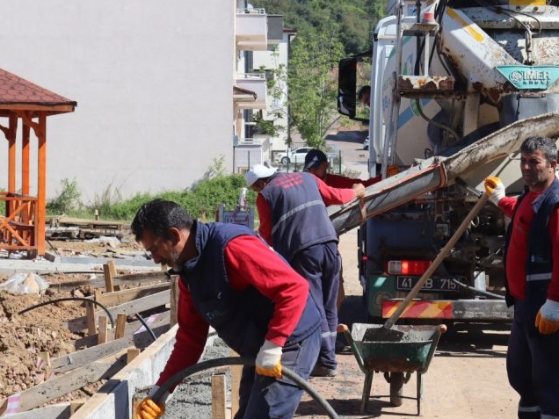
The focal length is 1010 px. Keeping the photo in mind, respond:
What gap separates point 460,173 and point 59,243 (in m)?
13.6

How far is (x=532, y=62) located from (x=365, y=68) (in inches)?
240

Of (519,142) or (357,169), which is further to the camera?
(357,169)

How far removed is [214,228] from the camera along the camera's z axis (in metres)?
4.59

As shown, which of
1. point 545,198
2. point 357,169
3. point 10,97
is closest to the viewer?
point 545,198

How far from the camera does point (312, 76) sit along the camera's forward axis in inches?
1918

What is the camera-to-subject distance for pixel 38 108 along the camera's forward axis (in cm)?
1657

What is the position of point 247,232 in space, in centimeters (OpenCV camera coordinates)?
(-15, 10, 463)

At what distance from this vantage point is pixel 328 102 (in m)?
47.4

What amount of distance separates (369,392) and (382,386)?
107 centimetres

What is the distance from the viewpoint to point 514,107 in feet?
28.3

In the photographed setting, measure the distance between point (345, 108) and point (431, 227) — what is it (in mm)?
3032

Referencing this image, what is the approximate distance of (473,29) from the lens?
8.79 meters

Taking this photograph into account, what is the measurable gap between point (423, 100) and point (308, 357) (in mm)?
5349

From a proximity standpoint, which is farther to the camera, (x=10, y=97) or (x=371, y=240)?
(x=10, y=97)

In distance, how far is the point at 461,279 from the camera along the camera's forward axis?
9.63 meters

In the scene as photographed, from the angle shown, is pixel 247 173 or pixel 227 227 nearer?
pixel 227 227

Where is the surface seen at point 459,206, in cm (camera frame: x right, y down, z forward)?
(167, -2, 937)

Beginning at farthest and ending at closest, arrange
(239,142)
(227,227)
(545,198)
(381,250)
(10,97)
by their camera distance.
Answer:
(239,142) → (10,97) → (381,250) → (545,198) → (227,227)

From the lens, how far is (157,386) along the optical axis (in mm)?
4907

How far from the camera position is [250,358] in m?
4.71

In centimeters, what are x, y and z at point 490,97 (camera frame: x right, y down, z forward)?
(184, -98, 880)

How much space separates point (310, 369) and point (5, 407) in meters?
3.17
